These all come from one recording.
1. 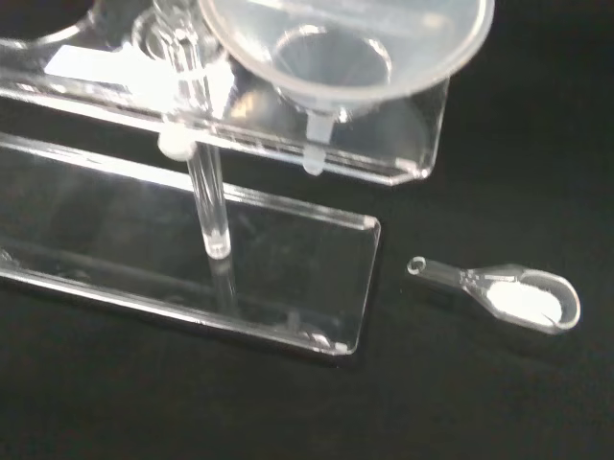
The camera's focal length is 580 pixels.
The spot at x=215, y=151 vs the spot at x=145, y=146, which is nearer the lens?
spot at x=215, y=151

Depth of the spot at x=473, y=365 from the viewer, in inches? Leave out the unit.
14.0

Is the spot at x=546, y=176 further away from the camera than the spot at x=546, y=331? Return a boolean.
true

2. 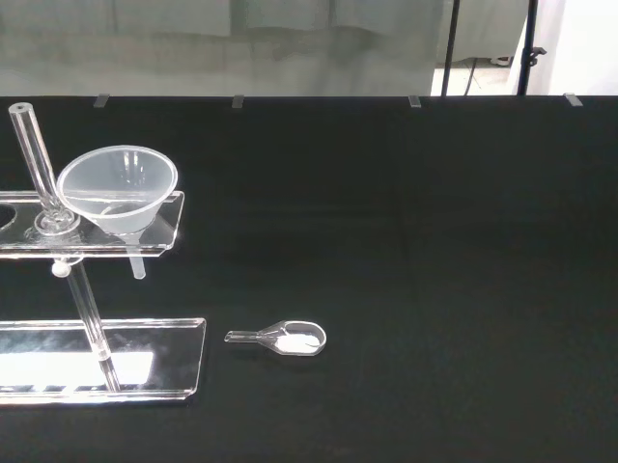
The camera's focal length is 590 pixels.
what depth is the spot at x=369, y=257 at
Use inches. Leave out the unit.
28.9

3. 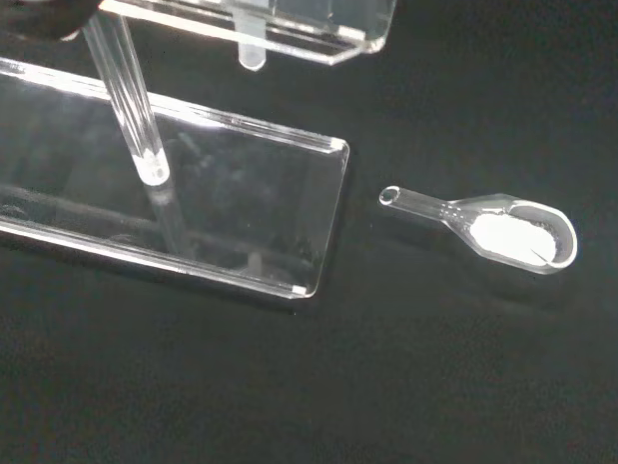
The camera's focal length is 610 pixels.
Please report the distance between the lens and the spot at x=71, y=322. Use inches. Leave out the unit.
11.8

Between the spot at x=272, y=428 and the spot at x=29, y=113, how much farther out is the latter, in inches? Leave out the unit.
2.1

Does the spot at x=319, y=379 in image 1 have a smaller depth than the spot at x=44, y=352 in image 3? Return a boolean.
false

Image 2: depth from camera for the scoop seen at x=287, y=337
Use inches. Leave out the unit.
24.6

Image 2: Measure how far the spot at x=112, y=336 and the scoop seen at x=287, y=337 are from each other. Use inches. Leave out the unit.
7.3

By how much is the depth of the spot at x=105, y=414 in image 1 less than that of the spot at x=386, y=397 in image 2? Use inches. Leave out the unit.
9.9

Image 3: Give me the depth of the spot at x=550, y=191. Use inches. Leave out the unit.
13.8

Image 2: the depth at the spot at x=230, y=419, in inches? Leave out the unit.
21.9

